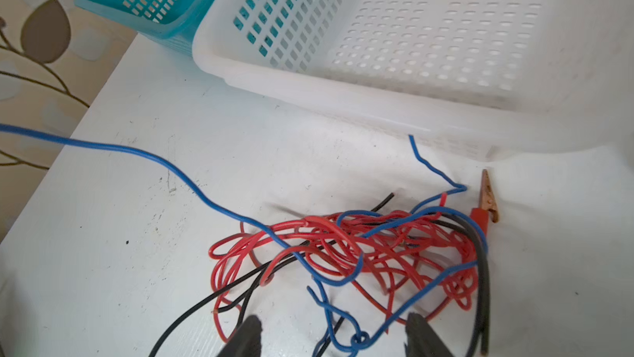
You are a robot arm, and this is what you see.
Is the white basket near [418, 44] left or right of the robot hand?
Right
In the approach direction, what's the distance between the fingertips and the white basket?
21.1 centimeters
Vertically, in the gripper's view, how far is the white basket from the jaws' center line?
8.4 centimeters up
